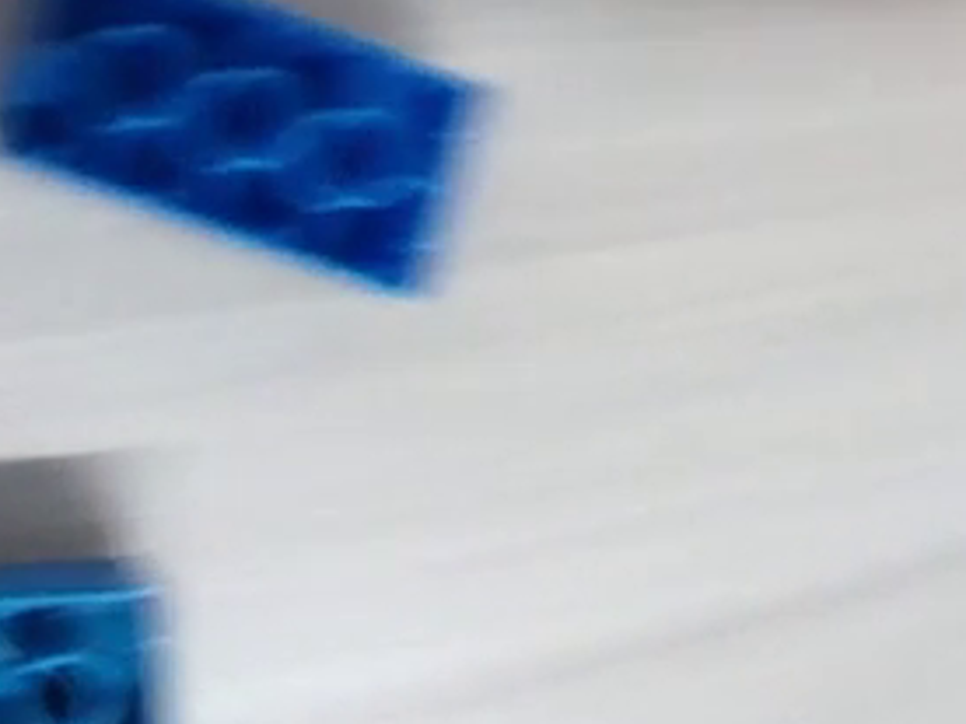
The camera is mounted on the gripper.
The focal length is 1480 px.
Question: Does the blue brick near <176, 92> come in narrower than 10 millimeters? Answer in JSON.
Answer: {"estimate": false}

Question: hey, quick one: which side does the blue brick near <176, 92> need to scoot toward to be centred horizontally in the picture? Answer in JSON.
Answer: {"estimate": "right"}

